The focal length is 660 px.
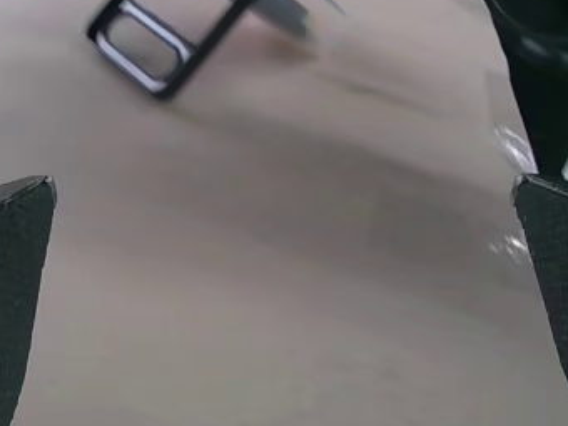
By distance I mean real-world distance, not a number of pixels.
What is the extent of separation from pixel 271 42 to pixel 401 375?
253 millimetres

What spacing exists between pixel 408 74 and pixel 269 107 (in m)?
0.122

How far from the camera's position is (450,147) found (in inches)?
14.92

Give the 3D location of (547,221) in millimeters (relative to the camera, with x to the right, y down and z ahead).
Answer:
(36, 1, 95)

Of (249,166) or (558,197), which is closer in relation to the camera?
(558,197)

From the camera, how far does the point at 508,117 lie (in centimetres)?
42.2

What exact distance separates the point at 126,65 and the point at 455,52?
253 mm

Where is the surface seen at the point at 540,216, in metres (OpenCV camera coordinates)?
(0.036, 0.000, 0.096)

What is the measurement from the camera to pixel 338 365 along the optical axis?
24.1 cm

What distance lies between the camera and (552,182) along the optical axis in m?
0.097

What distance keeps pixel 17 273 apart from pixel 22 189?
0.035 feet

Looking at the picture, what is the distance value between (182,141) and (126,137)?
28 millimetres

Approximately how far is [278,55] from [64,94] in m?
0.144

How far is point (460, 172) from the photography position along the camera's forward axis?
361 millimetres

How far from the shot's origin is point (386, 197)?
326 mm

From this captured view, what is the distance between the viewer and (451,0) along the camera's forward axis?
58.1 centimetres

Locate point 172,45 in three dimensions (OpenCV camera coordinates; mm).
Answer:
(-59, -90, 346)

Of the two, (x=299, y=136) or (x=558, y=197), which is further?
(x=299, y=136)

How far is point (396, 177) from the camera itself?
34.2 cm

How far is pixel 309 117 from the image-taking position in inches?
14.43
